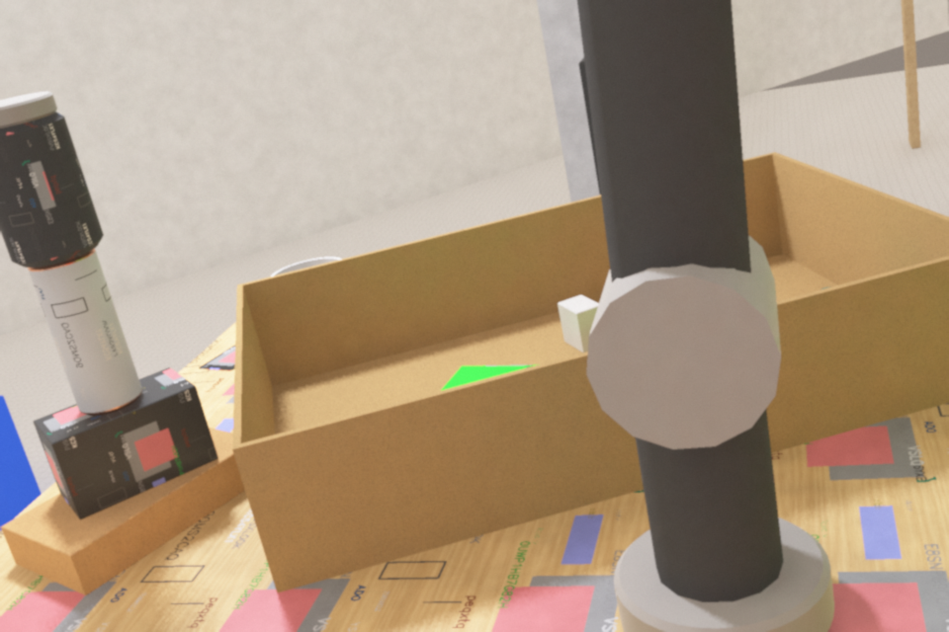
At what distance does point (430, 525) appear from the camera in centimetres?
79.5

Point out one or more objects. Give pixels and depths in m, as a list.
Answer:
- can (87, 334): 0.857 m
- block (577, 320): 1.061 m

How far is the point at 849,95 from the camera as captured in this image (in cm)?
484.1

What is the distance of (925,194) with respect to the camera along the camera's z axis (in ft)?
11.11

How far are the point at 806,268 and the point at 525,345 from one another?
12.63 inches

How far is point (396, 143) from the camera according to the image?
447.9 centimetres

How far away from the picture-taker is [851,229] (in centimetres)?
105.1

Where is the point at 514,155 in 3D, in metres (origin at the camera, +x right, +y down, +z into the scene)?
(0.176, -0.706, 4.747)

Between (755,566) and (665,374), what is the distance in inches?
5.60

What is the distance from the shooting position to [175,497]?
2.927 feet

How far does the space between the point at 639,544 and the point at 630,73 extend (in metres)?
0.32

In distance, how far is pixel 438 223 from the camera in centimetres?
418.6

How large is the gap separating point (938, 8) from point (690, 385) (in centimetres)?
590.6

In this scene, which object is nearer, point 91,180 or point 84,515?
point 84,515

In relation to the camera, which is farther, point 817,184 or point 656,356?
point 817,184

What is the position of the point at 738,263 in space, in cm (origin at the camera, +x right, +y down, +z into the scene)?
(13.8, -2.8, 56.2)

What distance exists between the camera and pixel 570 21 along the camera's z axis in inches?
122.63

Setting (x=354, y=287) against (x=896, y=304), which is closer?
(x=896, y=304)
